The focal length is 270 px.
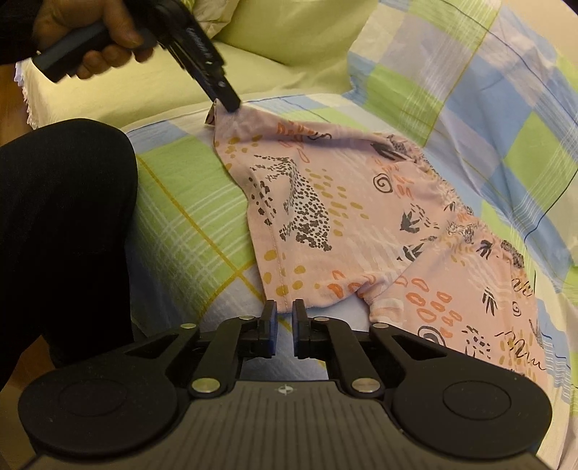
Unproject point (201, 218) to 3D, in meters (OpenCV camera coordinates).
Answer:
(-0.069, -0.021, 0.211)

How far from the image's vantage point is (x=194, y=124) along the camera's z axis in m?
0.293

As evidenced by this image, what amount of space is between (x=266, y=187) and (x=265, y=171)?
24 millimetres

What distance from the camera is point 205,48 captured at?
0.578 ft

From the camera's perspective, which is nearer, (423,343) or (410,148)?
(423,343)

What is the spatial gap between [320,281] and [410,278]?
0.286ft

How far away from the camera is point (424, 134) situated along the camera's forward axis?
0.485m

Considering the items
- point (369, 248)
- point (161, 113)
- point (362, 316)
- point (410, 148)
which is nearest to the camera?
point (362, 316)

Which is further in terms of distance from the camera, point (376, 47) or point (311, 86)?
point (311, 86)

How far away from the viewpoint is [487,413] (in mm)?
39

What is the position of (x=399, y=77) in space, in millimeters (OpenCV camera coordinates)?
(232, -345, 450)

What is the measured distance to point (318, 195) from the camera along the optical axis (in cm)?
25.0

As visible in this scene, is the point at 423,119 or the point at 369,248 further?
the point at 423,119

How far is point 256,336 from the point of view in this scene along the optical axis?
91 mm

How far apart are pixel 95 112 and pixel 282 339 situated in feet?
1.297

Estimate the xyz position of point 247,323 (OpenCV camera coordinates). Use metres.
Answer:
(-0.014, 0.028, 0.093)

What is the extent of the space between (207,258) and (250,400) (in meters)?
0.153

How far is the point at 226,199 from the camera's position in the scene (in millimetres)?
227

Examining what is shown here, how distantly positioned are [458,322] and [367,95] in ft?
1.663

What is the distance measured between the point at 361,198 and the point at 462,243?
0.141m

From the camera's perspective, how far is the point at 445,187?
14.24 inches

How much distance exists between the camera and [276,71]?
23.10 inches

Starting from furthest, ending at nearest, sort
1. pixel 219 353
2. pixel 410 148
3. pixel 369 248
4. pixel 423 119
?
1. pixel 423 119
2. pixel 410 148
3. pixel 369 248
4. pixel 219 353
